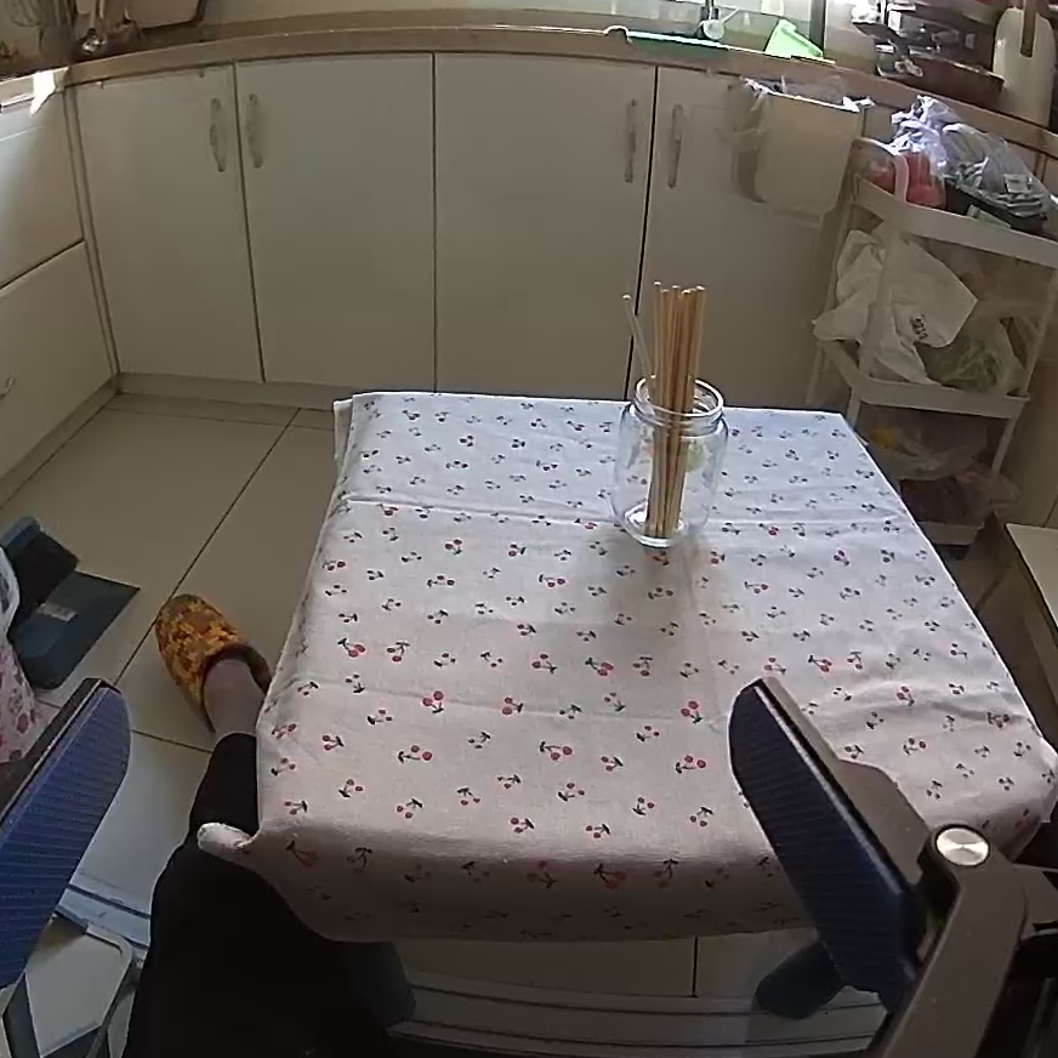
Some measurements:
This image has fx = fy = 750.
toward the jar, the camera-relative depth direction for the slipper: closer
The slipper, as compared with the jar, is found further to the left in the image.
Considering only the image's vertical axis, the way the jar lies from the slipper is up.
